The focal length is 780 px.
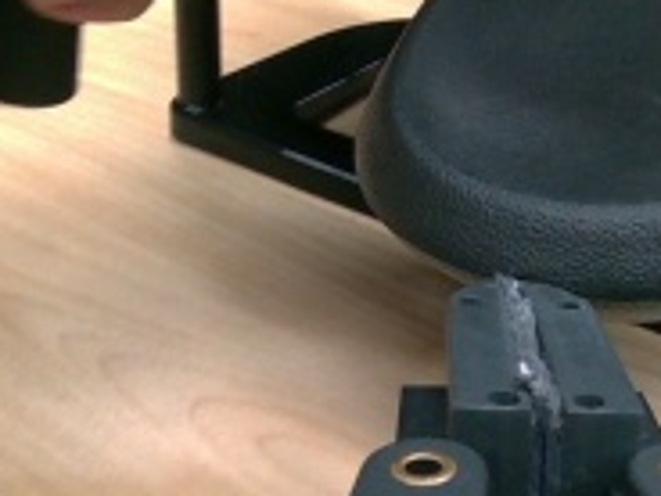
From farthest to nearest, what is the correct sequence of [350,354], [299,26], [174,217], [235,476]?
[299,26] → [174,217] → [350,354] → [235,476]

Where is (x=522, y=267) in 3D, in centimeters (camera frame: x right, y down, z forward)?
(3.3, 0.3, 13.2)

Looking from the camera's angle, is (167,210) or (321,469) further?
(167,210)

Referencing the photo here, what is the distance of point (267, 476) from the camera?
0.609 ft

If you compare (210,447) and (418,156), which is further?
(210,447)

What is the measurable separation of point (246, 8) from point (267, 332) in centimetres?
27.6

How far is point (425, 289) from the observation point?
251 mm

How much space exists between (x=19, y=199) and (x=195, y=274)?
0.07 metres

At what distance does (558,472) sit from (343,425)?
12.9 cm

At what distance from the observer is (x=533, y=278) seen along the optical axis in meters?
0.13

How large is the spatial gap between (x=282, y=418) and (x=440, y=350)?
53 mm

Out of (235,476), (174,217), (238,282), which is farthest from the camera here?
(174,217)

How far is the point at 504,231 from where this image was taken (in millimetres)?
135

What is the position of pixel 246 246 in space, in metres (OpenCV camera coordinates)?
(-0.026, 0.000, 0.265)

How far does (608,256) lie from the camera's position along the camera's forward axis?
12.5 centimetres

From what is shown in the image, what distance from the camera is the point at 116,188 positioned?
28.9 cm

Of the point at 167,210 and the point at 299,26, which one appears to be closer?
the point at 167,210

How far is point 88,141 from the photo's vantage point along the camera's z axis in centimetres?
31.7

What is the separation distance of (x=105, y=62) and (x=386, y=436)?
0.823 ft

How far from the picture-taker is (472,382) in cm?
8.1

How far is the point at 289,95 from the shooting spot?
0.33m

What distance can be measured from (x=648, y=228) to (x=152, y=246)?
0.17m

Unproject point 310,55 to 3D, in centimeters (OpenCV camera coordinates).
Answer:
(-0.7, -8.7, 37.3)
